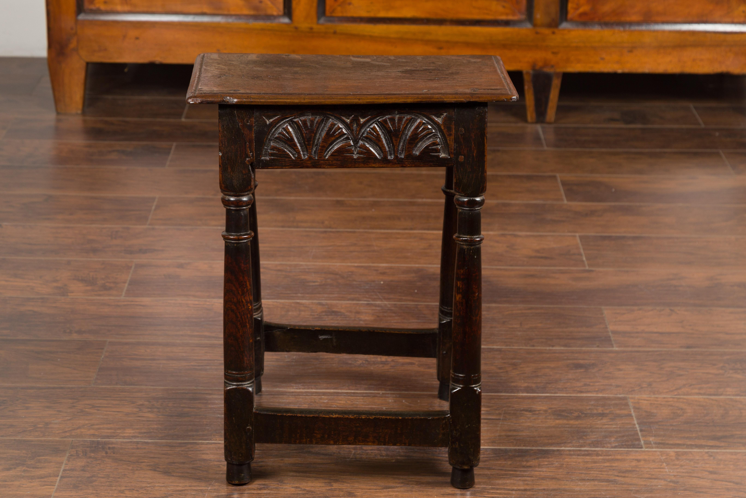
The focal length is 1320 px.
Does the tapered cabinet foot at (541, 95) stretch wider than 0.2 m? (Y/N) N.
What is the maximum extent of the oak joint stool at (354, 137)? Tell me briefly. 0.5 m end to end.
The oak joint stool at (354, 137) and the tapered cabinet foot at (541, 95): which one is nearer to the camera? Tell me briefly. The oak joint stool is closer to the camera.
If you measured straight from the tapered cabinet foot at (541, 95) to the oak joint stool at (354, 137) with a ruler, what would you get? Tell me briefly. ~1.5 m
